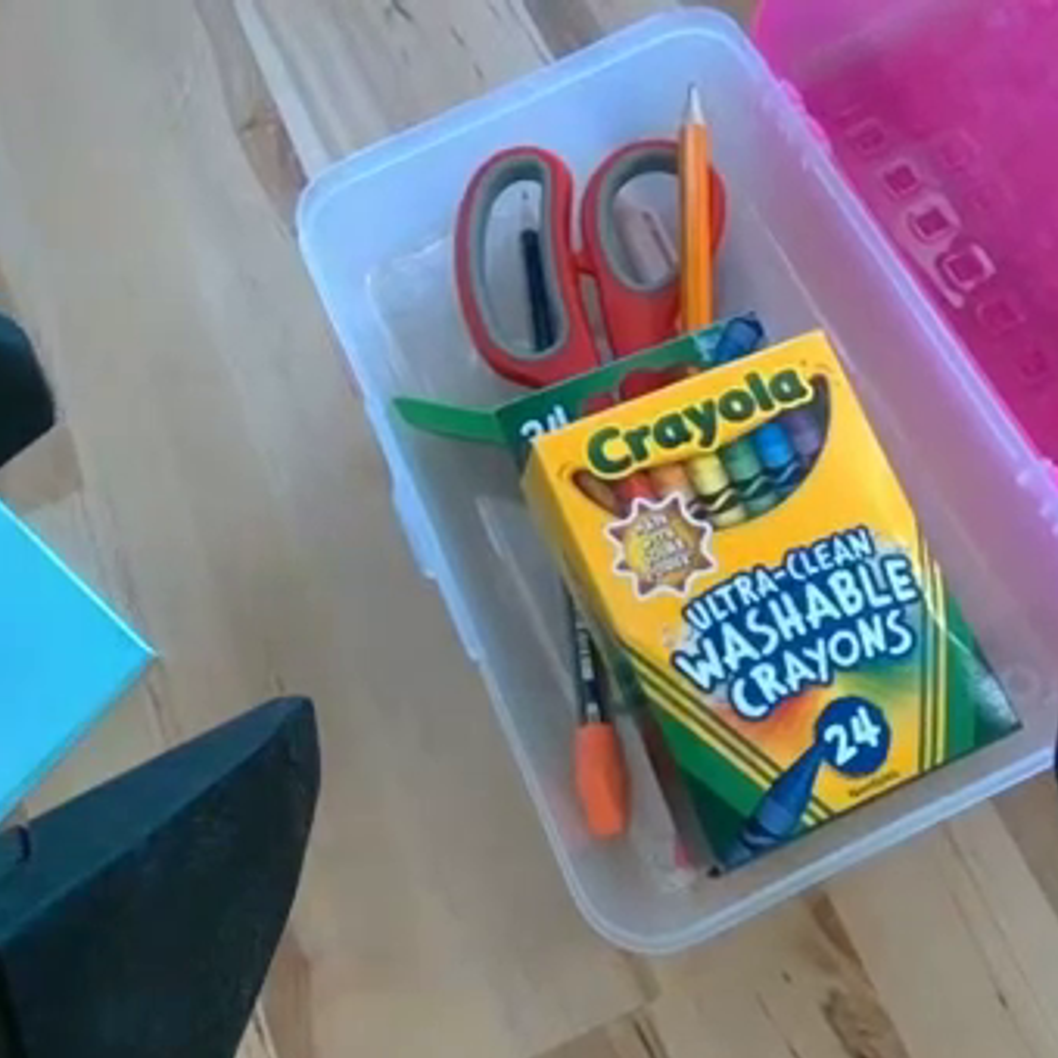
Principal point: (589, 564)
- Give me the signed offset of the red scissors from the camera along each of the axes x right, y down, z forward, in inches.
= (0.4, -2.7, 10.2)
